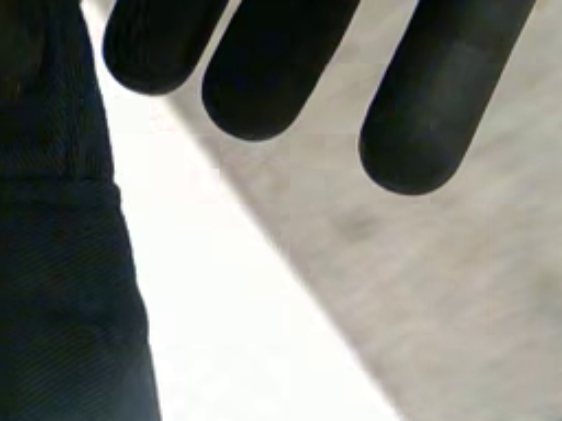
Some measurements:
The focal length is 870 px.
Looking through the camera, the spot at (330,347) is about 704 mm away.
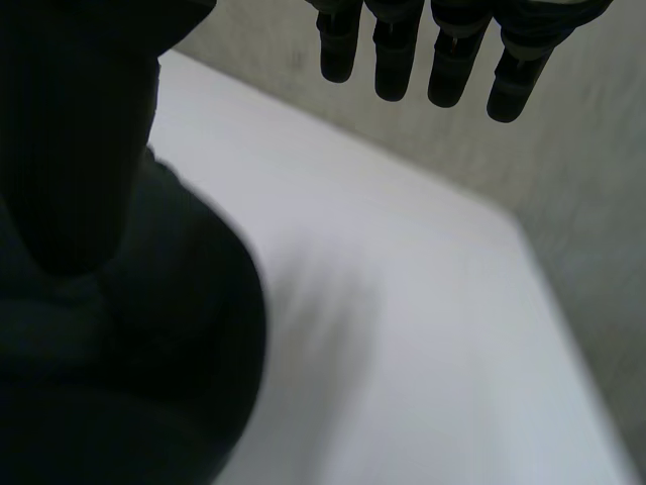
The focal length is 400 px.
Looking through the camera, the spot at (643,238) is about 658 mm away.
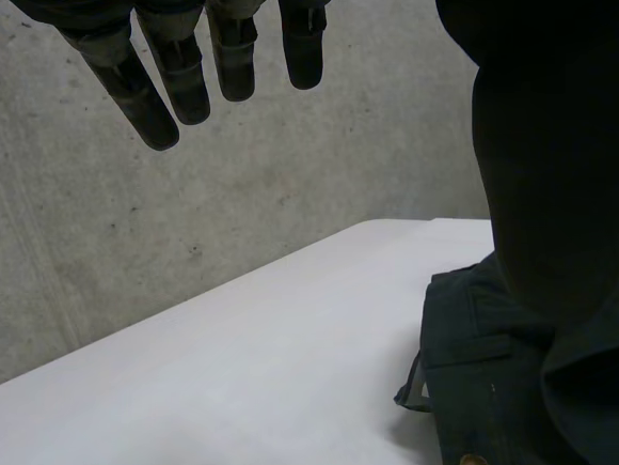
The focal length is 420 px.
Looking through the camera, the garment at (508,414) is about 250 mm away.
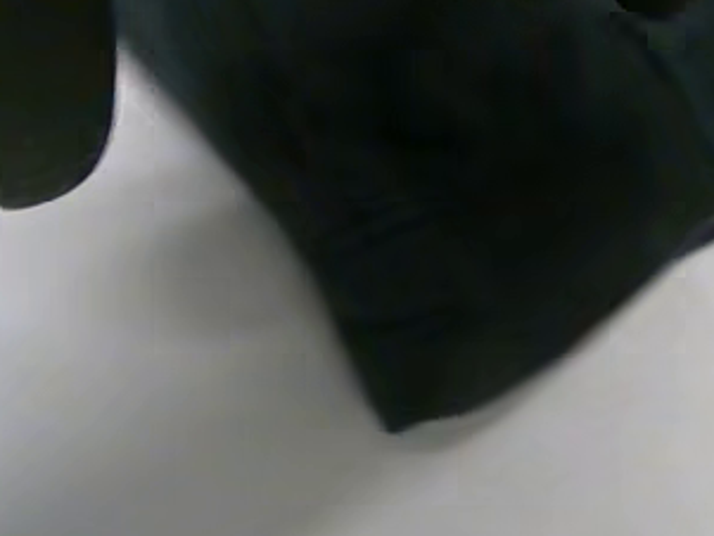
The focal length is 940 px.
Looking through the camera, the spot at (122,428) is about 175 mm away.
